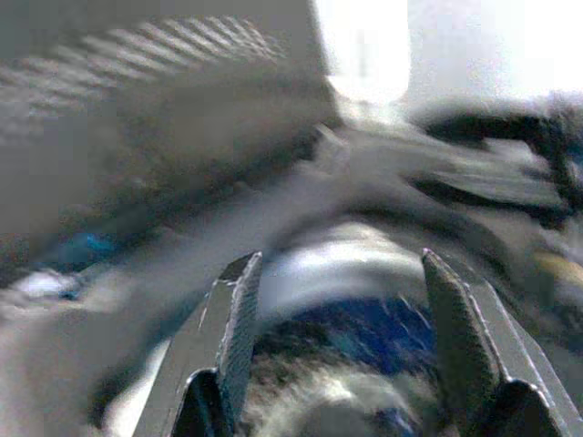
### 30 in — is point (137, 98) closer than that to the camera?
Yes

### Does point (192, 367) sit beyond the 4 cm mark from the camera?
Yes

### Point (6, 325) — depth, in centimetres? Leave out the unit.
27.1

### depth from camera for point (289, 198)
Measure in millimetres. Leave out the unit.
435

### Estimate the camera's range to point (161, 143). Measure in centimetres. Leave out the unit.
35.6

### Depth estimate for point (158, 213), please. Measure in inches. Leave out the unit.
14.4

